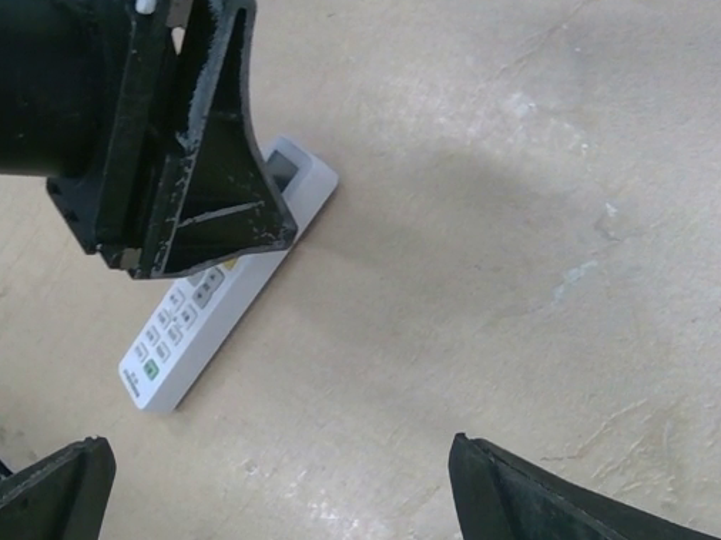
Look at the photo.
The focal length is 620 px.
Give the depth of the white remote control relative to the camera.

29.9 centimeters from the camera.

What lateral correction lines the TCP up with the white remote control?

It comes to 4.3 centimeters left.

